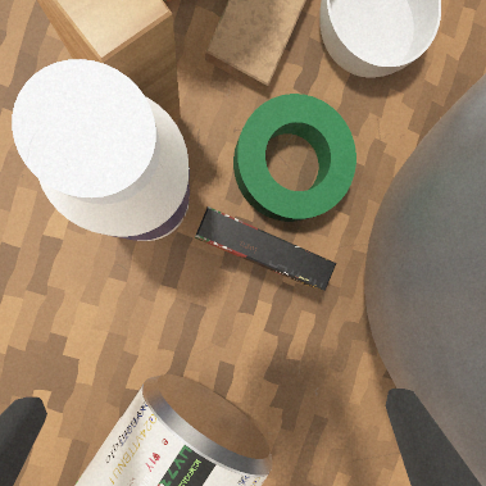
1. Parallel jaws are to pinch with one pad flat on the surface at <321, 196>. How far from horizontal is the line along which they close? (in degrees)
90
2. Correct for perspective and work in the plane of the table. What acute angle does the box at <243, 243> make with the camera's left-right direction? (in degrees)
23
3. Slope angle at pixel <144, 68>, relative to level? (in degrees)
90
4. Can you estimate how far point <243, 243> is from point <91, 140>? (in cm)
9.0
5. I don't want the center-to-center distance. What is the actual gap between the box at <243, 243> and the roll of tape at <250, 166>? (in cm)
1.1
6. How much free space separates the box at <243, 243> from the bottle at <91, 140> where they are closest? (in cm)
0.8
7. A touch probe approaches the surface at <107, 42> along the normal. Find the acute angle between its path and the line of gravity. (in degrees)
0
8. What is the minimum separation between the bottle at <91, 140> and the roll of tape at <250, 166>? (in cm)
2.4
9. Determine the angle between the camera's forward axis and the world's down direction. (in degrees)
7
